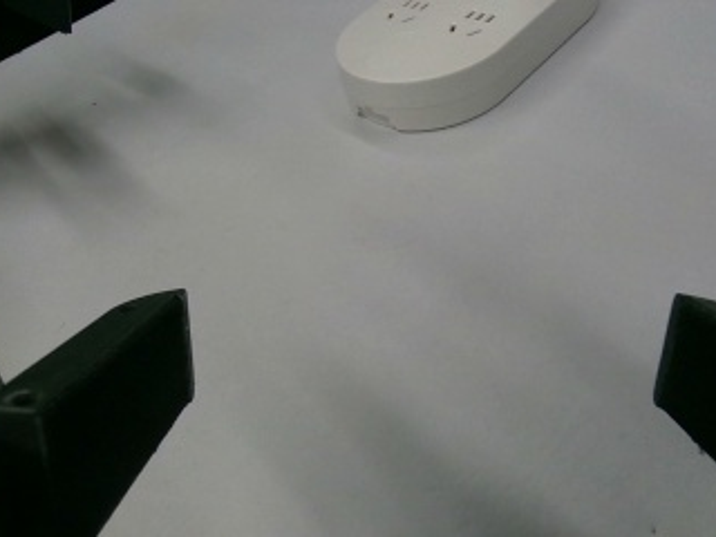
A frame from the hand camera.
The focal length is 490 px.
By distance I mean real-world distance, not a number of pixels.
The vector from pixel 135,177 to pixel 562,450 has a length of 0.275m.
Pixel 370,280 has a depth from the camera of 0.202m.
Comparing how far pixel 135,177 and pixel 271,238 are from the camera, the nearer is pixel 271,238.
